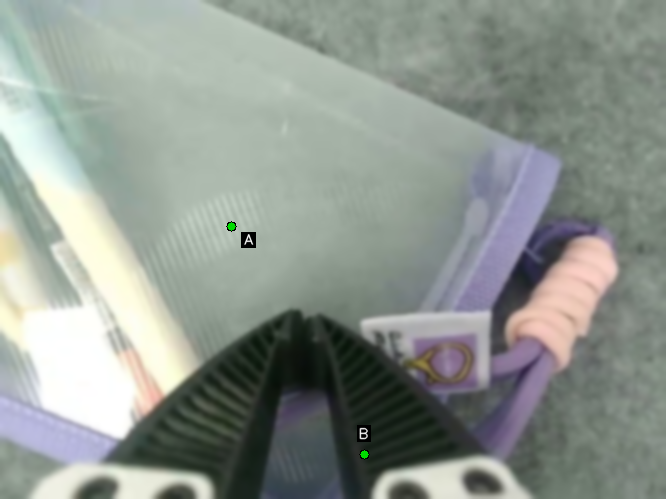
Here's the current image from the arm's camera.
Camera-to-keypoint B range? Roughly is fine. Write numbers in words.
Three inches

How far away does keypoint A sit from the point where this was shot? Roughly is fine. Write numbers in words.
Six inches

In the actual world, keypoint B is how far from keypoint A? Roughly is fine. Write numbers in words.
Three inches

